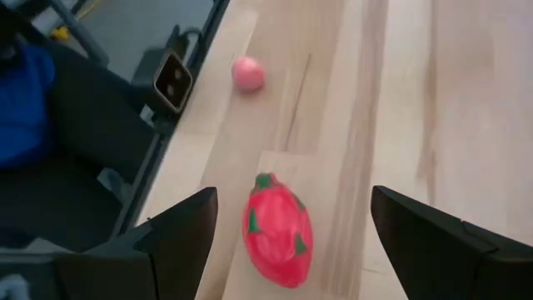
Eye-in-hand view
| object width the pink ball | 3.0 centimetres |
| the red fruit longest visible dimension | 6.5 centimetres |
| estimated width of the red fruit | 4.5 centimetres |
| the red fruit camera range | 16.8 centimetres |
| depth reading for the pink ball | 25.0 centimetres |
